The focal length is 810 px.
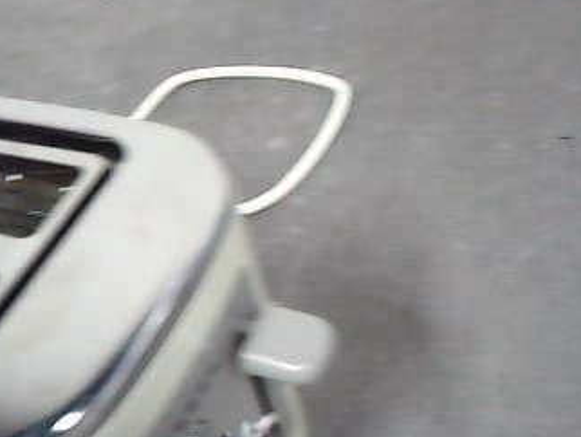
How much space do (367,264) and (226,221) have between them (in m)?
0.22

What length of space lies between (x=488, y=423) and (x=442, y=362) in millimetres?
41

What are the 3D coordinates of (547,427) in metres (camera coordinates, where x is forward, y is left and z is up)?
(0.380, -0.120, -0.098)

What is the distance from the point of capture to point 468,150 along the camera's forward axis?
52.4 cm

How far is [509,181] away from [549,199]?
2.7 centimetres

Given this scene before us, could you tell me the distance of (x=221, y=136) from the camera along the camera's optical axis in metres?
0.58

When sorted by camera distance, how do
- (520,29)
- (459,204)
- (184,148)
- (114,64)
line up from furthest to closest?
(114,64) > (520,29) > (459,204) > (184,148)

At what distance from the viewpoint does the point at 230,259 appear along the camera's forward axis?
0.26 m

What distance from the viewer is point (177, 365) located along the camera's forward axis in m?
0.24

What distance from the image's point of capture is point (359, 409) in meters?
0.40

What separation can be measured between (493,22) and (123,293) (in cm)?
45.8

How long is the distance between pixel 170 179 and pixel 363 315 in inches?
7.98

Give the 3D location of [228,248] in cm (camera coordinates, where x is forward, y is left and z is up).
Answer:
(26.1, 2.0, -1.0)

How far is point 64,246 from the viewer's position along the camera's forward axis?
252 millimetres

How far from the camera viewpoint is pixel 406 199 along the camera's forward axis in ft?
1.65

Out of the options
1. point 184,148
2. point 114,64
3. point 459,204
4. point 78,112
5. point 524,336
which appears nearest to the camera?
point 184,148

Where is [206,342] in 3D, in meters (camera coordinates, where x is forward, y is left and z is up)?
(0.254, 0.027, -0.039)

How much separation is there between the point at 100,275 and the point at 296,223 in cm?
26.9

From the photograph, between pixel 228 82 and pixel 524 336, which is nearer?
pixel 524 336

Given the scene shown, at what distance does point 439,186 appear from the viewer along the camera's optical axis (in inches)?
19.87

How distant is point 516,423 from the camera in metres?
0.38

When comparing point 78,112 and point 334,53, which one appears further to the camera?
point 334,53

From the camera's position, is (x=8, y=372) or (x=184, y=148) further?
(x=184, y=148)
